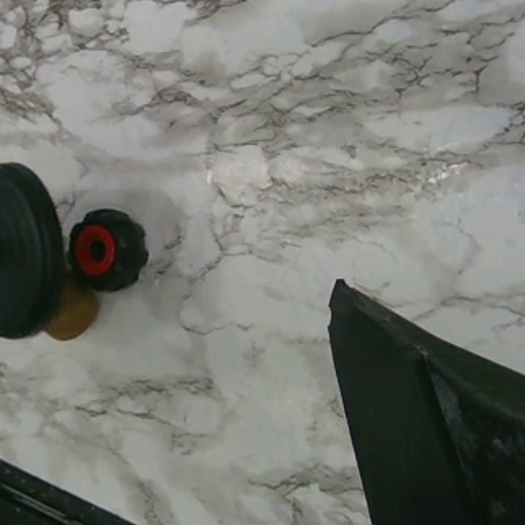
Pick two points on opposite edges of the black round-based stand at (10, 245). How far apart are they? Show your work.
Actual size ≈ 10.5 cm
Opposite edges: (1, 165), (21, 336)
Size in the image = √((21 − 1)² + (336 − 165)²) = 172 px
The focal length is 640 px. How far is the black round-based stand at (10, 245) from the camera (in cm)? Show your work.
Distance = focal length × actual size / size in the image = 640 × 10.5 / 172 = 39.1 cm
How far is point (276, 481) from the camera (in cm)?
39.7
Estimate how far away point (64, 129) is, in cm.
51.2
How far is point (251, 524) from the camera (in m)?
0.405
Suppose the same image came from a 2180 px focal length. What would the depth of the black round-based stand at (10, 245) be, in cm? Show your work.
Distance = focal length × actual size / size in the image = 2180 × 10.5 / 172 = 133.1 cm
